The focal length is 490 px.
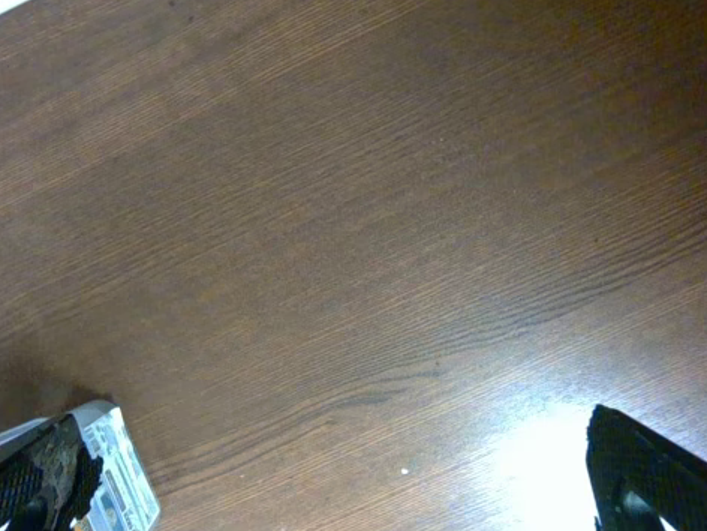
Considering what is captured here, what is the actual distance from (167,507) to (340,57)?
0.393 m

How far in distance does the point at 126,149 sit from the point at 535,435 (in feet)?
1.328

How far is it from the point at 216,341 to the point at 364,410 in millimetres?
132

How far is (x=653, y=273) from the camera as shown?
40.7 centimetres

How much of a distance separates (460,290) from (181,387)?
0.239 meters

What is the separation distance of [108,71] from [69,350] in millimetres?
231

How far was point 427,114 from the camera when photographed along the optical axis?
15.63 inches

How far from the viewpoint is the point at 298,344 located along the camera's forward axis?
391 millimetres

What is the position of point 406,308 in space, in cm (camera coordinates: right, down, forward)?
(4.2, 3.4, 39.6)

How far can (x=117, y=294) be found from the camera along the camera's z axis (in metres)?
0.382

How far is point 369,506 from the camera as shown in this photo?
0.394m

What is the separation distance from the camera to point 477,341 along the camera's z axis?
0.399 metres

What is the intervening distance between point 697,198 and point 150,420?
47.7 centimetres

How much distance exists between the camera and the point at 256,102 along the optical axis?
0.389 metres

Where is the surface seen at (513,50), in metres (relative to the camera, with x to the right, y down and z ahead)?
(0.128, -0.174, 0.401)

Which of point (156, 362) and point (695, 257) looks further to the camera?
point (695, 257)

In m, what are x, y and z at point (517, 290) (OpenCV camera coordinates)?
(0.131, 0.020, 0.401)

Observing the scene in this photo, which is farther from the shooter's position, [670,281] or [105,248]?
[670,281]

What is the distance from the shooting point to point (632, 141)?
0.406 metres

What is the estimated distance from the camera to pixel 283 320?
390mm
